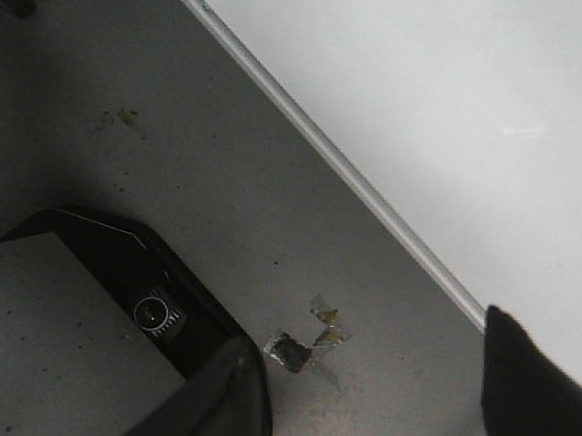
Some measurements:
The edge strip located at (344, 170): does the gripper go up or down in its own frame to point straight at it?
You'd move down.
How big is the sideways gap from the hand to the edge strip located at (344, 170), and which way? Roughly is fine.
2 centimetres to the left, roughly.
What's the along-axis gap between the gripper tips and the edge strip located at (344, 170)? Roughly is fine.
It's 33 centimetres.
